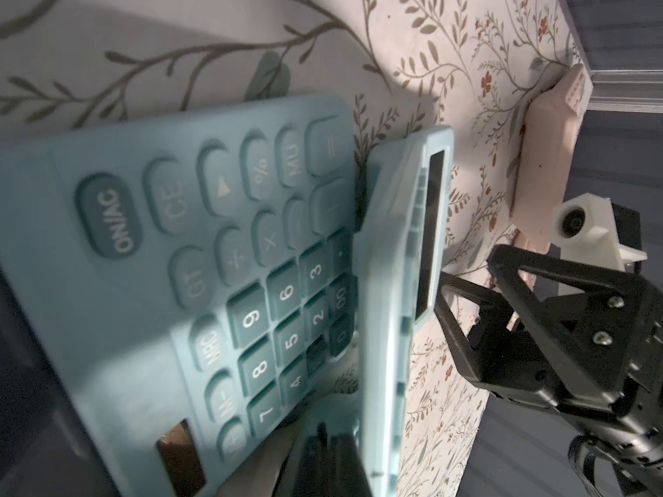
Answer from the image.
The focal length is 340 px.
Q: Which is closer: pixel 487,365, pixel 37,75?
A: Pixel 37,75 is closer to the camera.
Q: Does pixel 211,243 appear deeper in the image than pixel 508,23? (yes/no)
A: No
Q: Which is at less depth: pixel 505,24 or the teal calculator located at 152,280?
A: It's the teal calculator located at 152,280.
Q: Determine whether pixel 97,380 or pixel 351,135 is closer to the camera.
A: The nearer one is pixel 97,380.
Q: Calculate the distance from the teal calculator located at 152,280 to pixel 37,75. Report lengths in centimetres.
A: That's roughly 5.0 cm.
Q: Let me check the distance from pixel 487,365 to pixel 508,23. Report lengths in centimetres.
A: Best guess: 21.4 cm.
Q: How much distance lies between pixel 351,135 and pixel 97,380, point to point in centimetres?
A: About 11.1 cm apart.
Q: What distance is there between pixel 211,243 and pixel 505,24 in centimetres?
A: approx 24.1 cm
